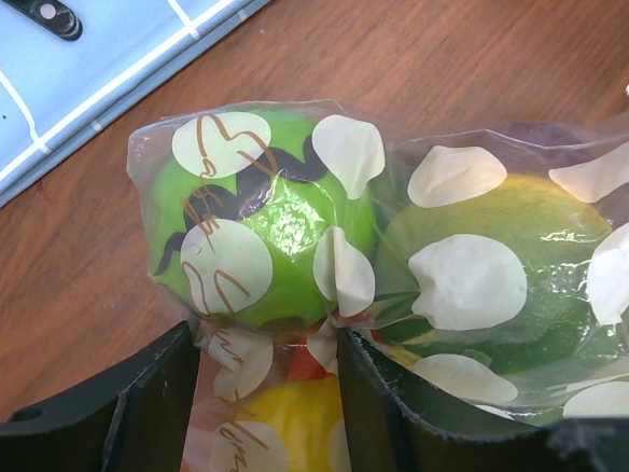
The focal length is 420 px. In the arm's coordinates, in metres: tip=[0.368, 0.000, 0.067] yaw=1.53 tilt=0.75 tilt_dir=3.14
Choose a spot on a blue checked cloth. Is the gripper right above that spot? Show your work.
Blue checked cloth: pixel (27, 94)
Where the gripper would land: (268, 331)
Gap right in the picture ~ -0.112 m
Gap up in the picture ~ 0.096 m
Picture right, in the arm's axes = (cos(yaw), sin(yaw)) = (cos(1.53), sin(1.53)) = (0.041, 0.999)
Picture up, in the arm's axes = (-sin(yaw), cos(yaw)) = (-0.999, 0.041)
Move = gap right * picture right + gap up * picture up = -0.112 * (0.041, 0.999) + 0.096 * (-0.999, 0.041) = (-0.100, -0.108) m
Goal = tip + move = (0.368, 0.000) + (-0.100, -0.108) = (0.268, -0.108) m
Length of the move = sqrt((-0.100)**2 + (-0.108)**2) = 0.147 m
Lined up (within 0.02 m)? 0.147 >= 0.02, so no
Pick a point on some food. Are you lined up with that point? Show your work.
Food: pixel (259, 207)
Where the gripper would land: (268, 331)
Gap right in the picture ~ -0.001 m
Gap up in the picture ~ 0.042 m
Picture right, in the arm's axes = (cos(yaw), sin(yaw)) = (cos(1.53), sin(1.53)) = (0.041, 0.999)
Picture up, in the arm's axes = (-sin(yaw), cos(yaw)) = (-0.999, 0.041)
Move = gap right * picture right + gap up * picture up = -0.001 * (0.041, 0.999) + 0.042 * (-0.999, 0.041) = (-0.042, 0.001) m
Goal = tip + move = (0.368, 0.000) + (-0.042, 0.001) = (0.326, 0.001) m
Length of the move = sqrt((-0.042)**2 + 0.001**2) = 0.042 m
Lined up (within 0.02 m)? 0.042 >= 0.02, so no
